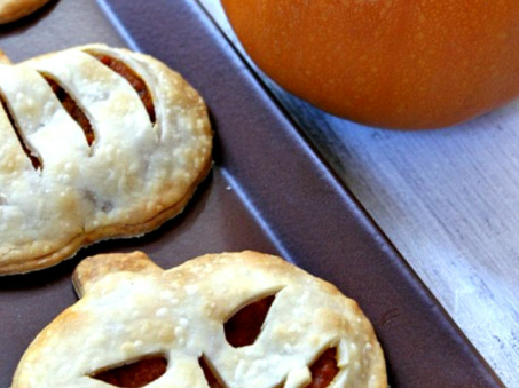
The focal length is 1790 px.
Estimate depth: pixel x=300, y=327.
=> 18.3 in
the depth at pixel x=10, y=288?
=> 19.3 in
How far away from the viewer does the triangular eye cutout near x=134, y=372 sit?
=> 18.1 in
please estimate depth for pixel x=56, y=95
=> 20.6 in
What's the distance from my viewpoint to pixel x=330, y=86?
=> 20.3 in
